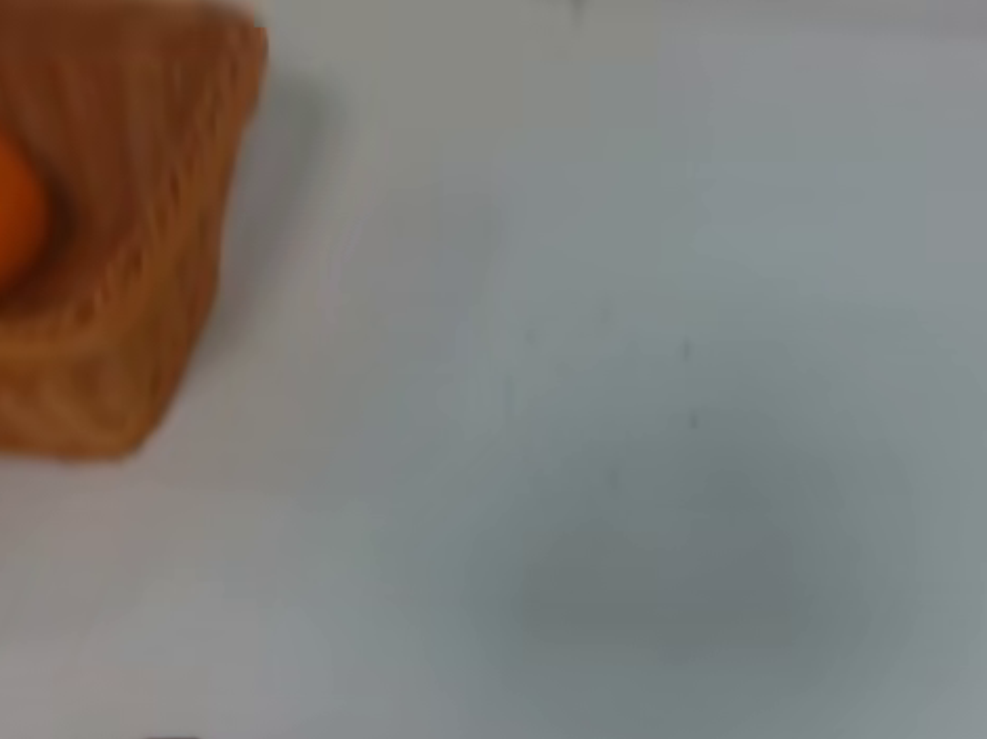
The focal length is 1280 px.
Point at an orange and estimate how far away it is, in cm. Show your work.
Position in the image: (15, 192)
Endpoints: (17, 145), (17, 282)
Size in pixels = 282 − 145 = 137 px
Actual size ≈ 5.6 cm
Distance from the camera = focal length × actual size ÷ size in pixels = 1280 × 5.6 ÷ 137 = 52.3 cm
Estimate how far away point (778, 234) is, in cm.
58.6
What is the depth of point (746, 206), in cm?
59.8
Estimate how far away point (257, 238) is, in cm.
57.4
